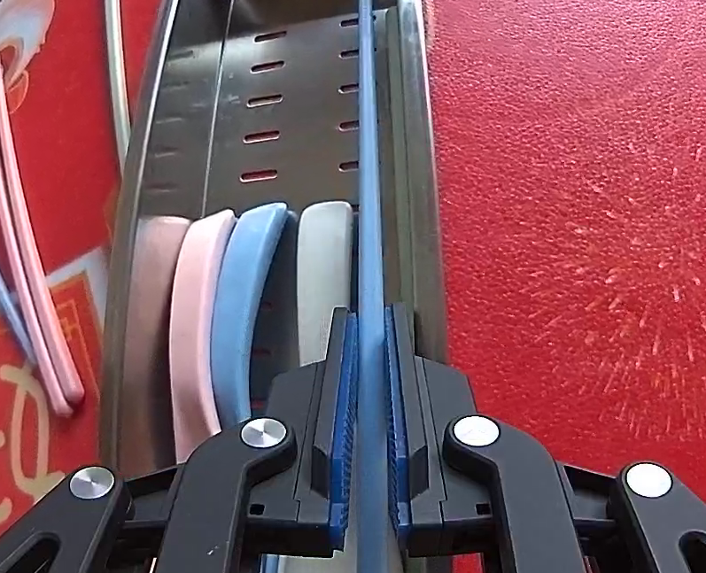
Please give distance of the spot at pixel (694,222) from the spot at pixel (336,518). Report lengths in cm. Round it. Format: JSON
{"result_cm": 14}
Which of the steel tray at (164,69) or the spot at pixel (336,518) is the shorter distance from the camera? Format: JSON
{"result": "spot at pixel (336,518)"}
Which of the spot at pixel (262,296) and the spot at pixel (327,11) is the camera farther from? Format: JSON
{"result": "spot at pixel (327,11)"}
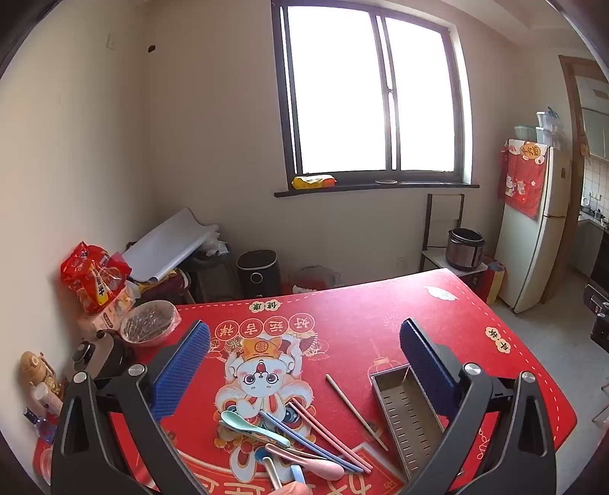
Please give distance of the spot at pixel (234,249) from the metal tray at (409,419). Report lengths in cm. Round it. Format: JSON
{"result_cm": 130}
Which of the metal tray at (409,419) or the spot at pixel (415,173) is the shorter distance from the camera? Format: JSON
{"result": "metal tray at (409,419)"}
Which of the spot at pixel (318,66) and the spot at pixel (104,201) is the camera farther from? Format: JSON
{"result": "spot at pixel (318,66)"}
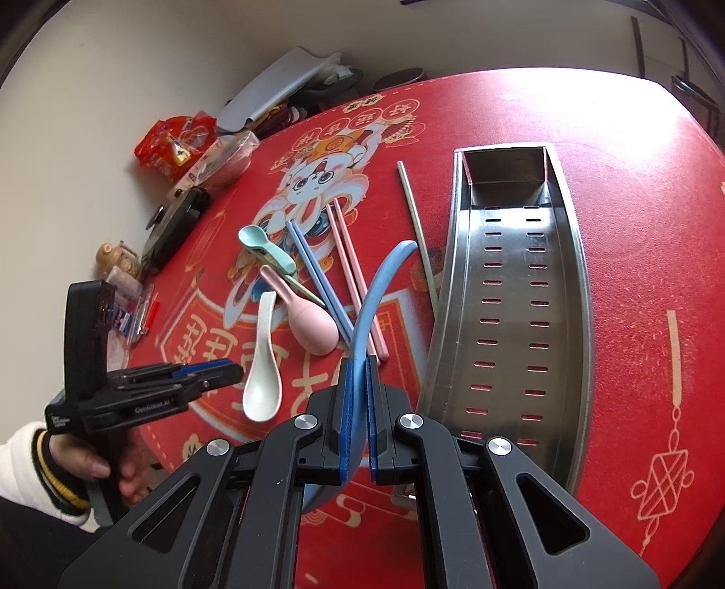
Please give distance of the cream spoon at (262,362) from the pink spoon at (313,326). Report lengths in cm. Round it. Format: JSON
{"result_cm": 7}
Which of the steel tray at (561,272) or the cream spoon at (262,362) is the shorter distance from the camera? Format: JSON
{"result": "steel tray"}
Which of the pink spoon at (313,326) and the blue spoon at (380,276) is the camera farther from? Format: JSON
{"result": "pink spoon"}
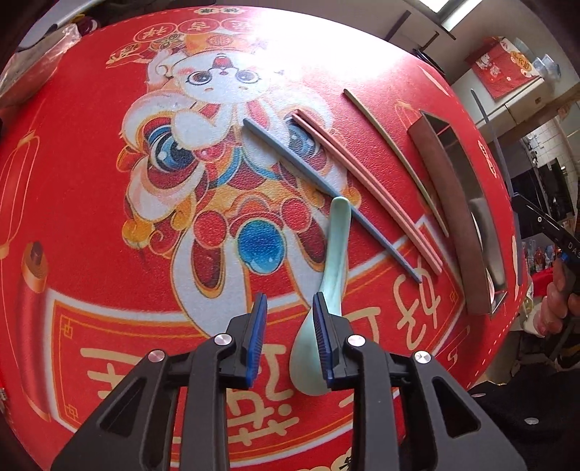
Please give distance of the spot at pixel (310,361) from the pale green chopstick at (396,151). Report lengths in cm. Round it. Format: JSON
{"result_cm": 24}
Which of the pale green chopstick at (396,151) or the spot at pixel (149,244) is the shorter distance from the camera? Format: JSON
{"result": "spot at pixel (149,244)"}
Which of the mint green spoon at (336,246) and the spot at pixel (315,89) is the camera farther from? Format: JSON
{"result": "spot at pixel (315,89)"}
